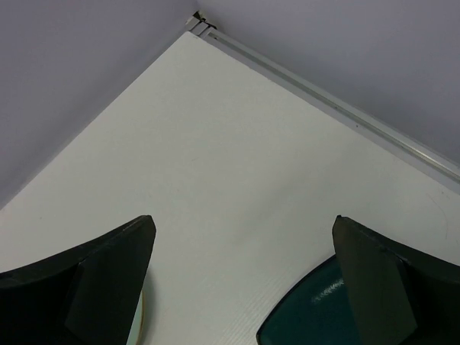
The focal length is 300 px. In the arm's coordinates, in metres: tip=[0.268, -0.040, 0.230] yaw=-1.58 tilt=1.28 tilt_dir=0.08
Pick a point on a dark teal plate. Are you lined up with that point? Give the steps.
Dark teal plate: at (309, 330)
Going straight down, the gripper lands at: (302, 275)
Gap right in the picture ≈ 0.006 m
Gap up in the picture ≈ -0.057 m
Picture right, in the arm's axes = (cos(yaw), sin(yaw)) = (cos(-1.58), sin(-1.58)) = (-0.009, -1.000)
Picture up, in the arm's axes = (-sin(yaw), cos(yaw)) = (1.000, -0.009)
Move = gap right * picture right + gap up * picture up = 0.006 * (-0.009, -1.000) + (-0.057) * (1.000, -0.009) = (-0.057, -0.005) m
Goal = tip + move = (0.268, -0.040) + (-0.057, -0.005) = (0.211, -0.045) m
Length of the move = sqrt((-0.057)^2 + (-0.005)^2) = 0.057 m
Lined up (within 0.02 m)? 0.057 >= 0.02, so no
